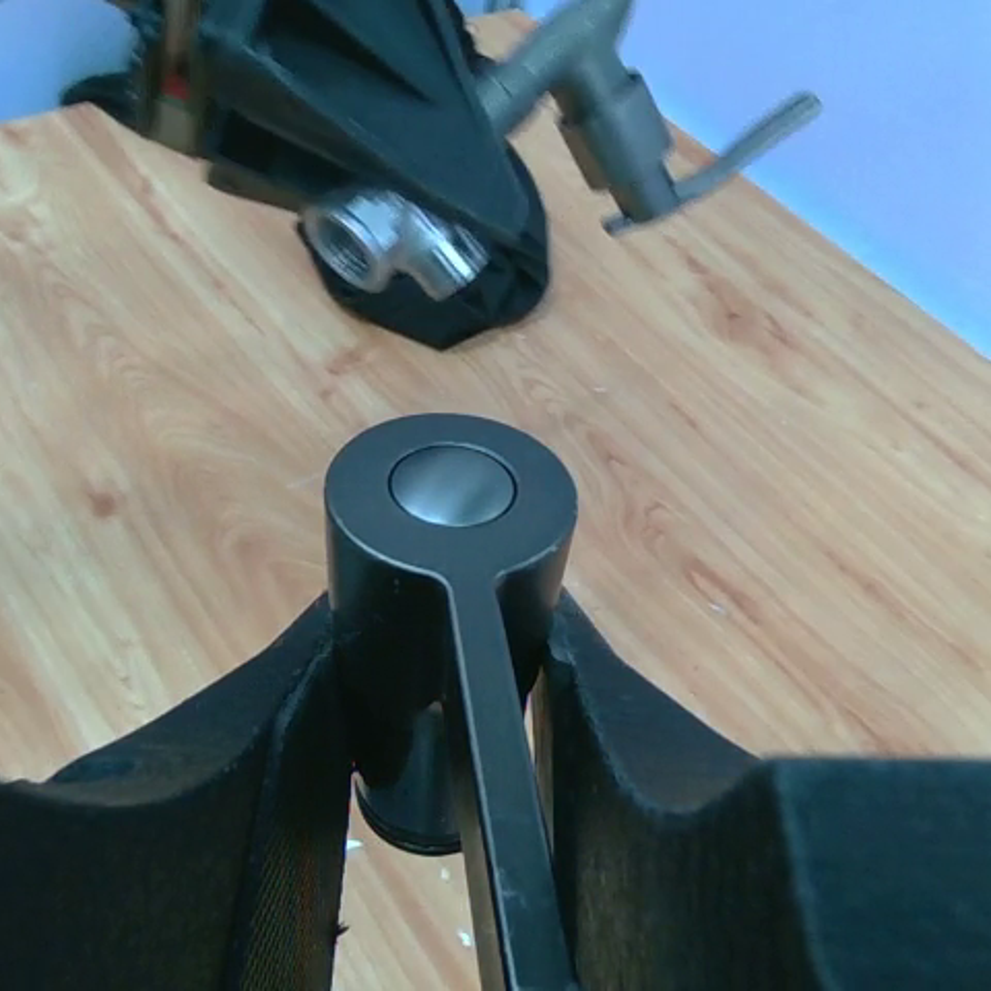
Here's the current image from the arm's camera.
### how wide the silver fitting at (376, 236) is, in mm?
Close to 24 mm.

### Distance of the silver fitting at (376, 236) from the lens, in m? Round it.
The silver fitting at (376, 236) sits about 0.22 m away.

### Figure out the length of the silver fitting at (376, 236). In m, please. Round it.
0.04 m.

